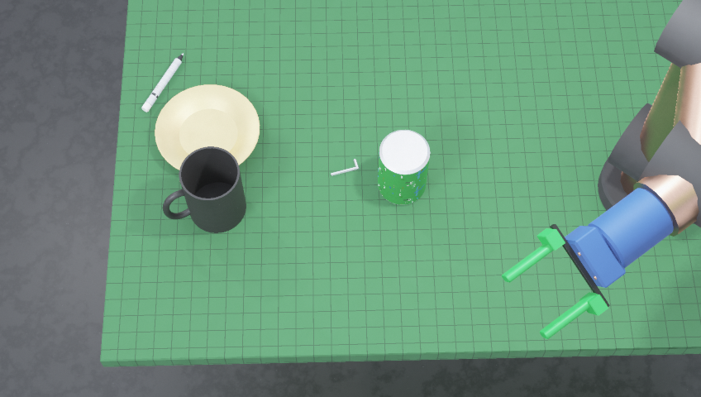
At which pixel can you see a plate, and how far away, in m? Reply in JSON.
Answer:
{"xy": [207, 123], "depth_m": 1.766}

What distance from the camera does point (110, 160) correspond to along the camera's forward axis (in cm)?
264.3

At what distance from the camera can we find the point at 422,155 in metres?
1.620

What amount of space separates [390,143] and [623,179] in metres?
0.356

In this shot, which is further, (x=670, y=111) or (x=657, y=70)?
(x=657, y=70)

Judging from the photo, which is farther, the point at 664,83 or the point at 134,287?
the point at 134,287

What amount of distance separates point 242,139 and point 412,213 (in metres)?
0.291

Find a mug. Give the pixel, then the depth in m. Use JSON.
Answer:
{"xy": [210, 182], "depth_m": 1.716}

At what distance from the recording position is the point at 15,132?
2675 mm

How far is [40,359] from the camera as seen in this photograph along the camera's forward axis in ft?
7.968

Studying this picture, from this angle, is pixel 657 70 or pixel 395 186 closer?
pixel 395 186

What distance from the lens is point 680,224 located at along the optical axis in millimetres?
1306

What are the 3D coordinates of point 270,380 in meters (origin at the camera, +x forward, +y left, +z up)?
(2.408, 0.172, -0.392)

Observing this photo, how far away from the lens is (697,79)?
130.8 centimetres

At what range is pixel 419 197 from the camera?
5.590 feet

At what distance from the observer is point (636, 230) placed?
129.5cm

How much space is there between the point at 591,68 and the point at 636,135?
273 millimetres

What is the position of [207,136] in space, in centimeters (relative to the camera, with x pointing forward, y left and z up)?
(175.6, 22.4, 9.8)

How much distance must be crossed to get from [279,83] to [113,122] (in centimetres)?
99.4
